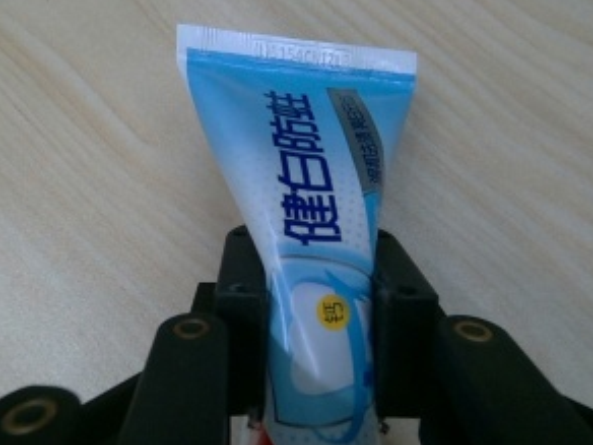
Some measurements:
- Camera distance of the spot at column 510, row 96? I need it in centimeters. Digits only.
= 13.2
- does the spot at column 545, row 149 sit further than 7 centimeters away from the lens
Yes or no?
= Yes.
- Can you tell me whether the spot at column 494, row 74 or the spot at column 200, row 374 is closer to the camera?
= spot at column 200, row 374
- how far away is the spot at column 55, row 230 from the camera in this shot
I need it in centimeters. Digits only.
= 11.6
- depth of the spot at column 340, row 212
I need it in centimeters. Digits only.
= 8.3
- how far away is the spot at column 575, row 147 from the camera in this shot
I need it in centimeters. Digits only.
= 12.9
